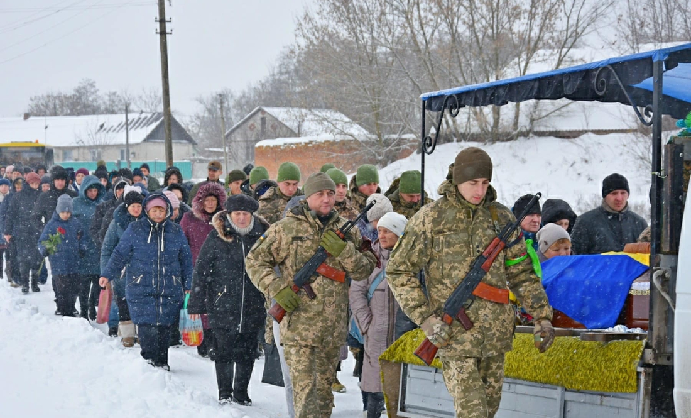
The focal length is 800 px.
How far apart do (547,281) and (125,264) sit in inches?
173

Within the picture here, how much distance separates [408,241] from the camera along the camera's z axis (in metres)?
4.72

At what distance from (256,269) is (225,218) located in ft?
4.70

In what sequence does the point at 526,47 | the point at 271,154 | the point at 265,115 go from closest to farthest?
the point at 526,47, the point at 271,154, the point at 265,115

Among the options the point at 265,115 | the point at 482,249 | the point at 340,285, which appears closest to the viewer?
the point at 482,249

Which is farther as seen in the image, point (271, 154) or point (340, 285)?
point (271, 154)

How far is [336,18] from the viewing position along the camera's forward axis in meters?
28.5

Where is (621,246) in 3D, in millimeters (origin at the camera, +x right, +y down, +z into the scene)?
(2507, 336, 7289)

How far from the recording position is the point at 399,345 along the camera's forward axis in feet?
18.9

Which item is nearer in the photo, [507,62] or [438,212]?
[438,212]

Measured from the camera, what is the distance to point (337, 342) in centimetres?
572

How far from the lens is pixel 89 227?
11094 mm

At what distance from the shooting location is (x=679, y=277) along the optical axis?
3.99 meters

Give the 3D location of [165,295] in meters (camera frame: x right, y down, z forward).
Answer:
(-1.79, 0.86, 7.96)

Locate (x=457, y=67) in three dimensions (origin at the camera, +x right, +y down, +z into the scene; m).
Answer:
(3.88, -4.89, 27.77)

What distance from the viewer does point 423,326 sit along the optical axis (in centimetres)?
457

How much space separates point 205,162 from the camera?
7306cm

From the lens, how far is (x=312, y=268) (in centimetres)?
559

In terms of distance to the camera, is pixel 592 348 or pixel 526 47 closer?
pixel 592 348

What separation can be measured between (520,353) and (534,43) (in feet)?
72.7

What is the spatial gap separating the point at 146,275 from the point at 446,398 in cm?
374

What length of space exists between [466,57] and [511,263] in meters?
23.1

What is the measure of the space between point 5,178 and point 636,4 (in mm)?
17336
